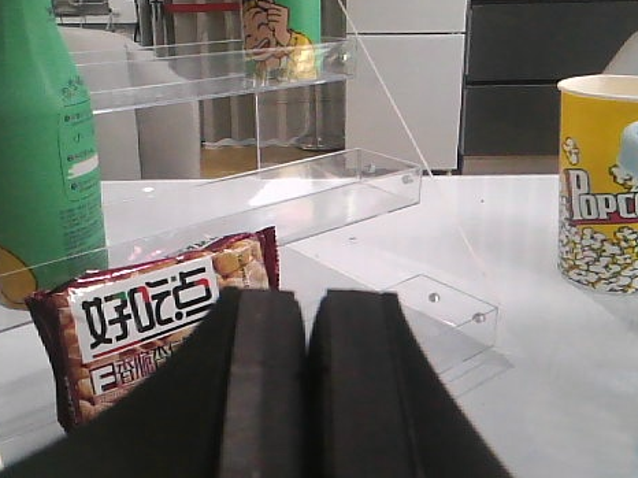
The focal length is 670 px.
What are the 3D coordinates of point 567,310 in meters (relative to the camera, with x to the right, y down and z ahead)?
(0.201, 0.057, 0.555)

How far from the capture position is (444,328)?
0.534 m

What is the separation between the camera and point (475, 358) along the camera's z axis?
494 millimetres

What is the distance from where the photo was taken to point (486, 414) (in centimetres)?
43.4

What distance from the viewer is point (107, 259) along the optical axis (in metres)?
0.385

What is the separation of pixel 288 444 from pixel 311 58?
1.573 feet

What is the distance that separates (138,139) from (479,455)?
164.5cm

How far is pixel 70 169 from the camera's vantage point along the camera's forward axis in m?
0.364

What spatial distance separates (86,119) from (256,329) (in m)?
0.303

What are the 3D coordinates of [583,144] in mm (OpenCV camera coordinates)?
(218, -78, 555)

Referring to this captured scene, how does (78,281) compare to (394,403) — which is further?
(78,281)

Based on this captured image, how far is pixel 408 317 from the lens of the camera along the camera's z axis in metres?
0.554

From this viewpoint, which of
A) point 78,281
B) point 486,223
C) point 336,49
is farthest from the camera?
point 486,223

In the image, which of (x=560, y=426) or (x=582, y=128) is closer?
(x=560, y=426)

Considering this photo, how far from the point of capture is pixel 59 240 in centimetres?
37.1

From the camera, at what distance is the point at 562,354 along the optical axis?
49.6 centimetres

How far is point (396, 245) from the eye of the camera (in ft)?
2.277

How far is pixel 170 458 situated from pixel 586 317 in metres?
0.528

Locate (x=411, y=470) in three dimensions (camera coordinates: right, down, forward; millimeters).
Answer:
(10, 24, 72)

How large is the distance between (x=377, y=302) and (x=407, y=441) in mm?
33

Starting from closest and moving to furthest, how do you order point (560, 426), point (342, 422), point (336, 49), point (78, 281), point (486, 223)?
1. point (342, 422)
2. point (78, 281)
3. point (560, 426)
4. point (336, 49)
5. point (486, 223)

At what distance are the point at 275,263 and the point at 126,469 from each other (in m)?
0.365

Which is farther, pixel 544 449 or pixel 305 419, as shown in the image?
pixel 544 449
